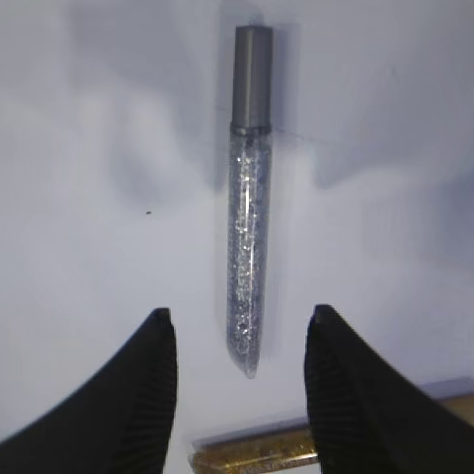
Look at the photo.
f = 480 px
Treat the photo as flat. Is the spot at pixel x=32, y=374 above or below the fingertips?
below

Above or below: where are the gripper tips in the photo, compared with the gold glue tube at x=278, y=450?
above

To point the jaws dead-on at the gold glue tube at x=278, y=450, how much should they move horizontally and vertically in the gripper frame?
1.8 centimeters right, 10.6 centimeters down

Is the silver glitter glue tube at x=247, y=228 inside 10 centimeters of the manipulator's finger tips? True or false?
true

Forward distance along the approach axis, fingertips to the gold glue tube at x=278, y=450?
5.0 centimeters

